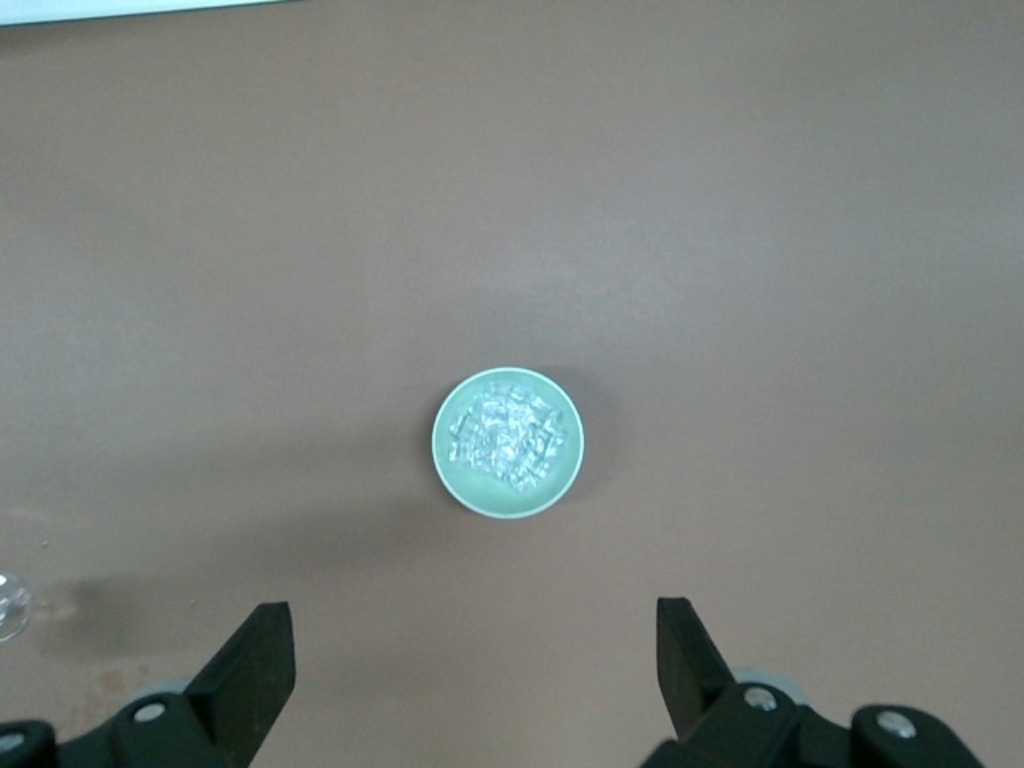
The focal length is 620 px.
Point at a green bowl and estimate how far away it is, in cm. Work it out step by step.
Position in the image: (477, 492)
Endpoints: (432, 443), (583, 443)
Apparent size = 583 - 432 = 151 px
Physical size ~ 13.5 cm
Distance from the camera = focal length * physical size / apparent size = 620 * 13.5 / 151 = 55.4 cm
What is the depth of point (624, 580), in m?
0.613
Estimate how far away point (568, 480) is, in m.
0.562
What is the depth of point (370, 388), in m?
0.596
